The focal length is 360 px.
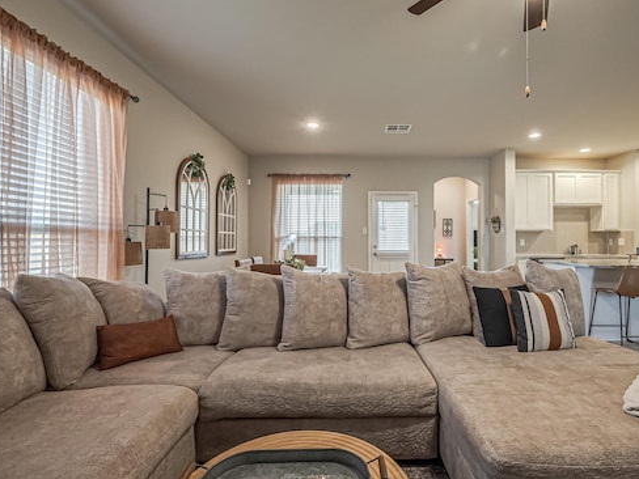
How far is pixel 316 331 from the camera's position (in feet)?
7.39

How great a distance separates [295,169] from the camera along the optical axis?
262 inches

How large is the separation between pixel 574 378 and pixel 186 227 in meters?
3.92

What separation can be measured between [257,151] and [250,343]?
464 cm

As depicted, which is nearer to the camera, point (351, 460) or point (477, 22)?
point (351, 460)

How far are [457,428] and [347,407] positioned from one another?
1.76ft

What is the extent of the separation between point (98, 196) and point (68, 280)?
969mm

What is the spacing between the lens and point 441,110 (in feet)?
13.4

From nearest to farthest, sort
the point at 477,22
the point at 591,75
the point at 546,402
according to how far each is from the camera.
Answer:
the point at 546,402 < the point at 477,22 < the point at 591,75

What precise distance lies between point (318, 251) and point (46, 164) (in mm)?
4583

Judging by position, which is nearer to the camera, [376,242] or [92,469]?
[92,469]

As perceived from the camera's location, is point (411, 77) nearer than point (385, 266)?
Yes

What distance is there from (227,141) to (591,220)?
263 inches

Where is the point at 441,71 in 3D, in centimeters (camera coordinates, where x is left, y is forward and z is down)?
(-112, 311, -152)

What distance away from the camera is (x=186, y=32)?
2.75 m

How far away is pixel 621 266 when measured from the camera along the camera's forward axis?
3.47m

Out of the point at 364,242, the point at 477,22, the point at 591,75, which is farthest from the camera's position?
the point at 364,242

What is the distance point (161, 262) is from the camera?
12.5 feet

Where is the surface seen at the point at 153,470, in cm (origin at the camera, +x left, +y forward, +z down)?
(60, 141, 86)

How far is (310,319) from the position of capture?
226 cm

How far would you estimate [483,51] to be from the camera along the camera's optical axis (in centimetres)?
274

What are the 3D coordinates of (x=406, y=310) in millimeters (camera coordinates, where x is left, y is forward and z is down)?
(-601, 2383, 485)

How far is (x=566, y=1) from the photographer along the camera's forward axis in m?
2.08
